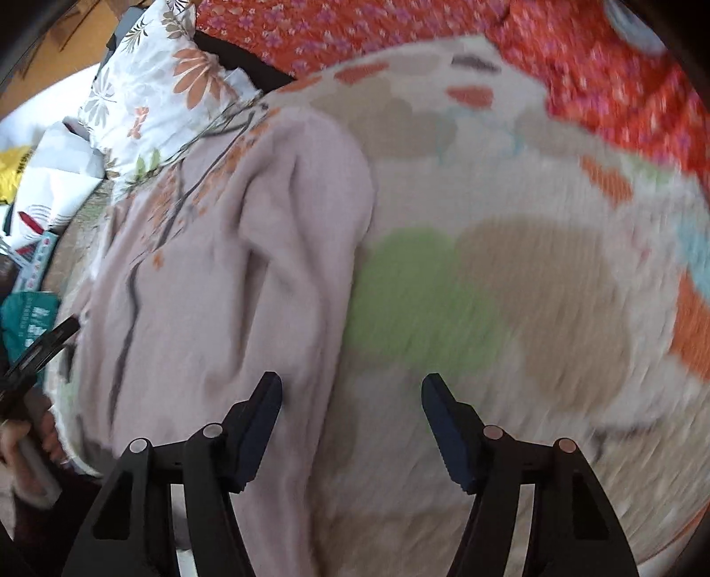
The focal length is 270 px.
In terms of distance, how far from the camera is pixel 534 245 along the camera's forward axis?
136 millimetres

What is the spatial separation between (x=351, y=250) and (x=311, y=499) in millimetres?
145

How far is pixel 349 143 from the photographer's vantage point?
0.729ft

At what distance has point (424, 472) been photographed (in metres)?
0.104

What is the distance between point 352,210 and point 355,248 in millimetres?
33

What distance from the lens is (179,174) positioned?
1.095ft

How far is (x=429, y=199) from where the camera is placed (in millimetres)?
178

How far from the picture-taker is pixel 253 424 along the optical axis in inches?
3.18

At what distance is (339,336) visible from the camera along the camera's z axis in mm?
144

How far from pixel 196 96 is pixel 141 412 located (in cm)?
50.6

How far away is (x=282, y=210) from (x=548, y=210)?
0.191 meters

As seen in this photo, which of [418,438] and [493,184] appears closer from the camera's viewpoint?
[418,438]

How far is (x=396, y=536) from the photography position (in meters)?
0.091

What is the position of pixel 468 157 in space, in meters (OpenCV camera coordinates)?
(0.098, -0.122, 0.186)

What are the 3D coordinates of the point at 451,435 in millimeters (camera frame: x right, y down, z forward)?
(33, 42, 78)

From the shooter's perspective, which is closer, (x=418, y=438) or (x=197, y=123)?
(x=418, y=438)

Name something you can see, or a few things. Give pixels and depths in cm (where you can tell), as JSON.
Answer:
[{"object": "sweater", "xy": [230, 284]}, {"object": "quilt", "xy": [510, 275], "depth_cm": 13.3}]

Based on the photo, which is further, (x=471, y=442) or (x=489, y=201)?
(x=489, y=201)
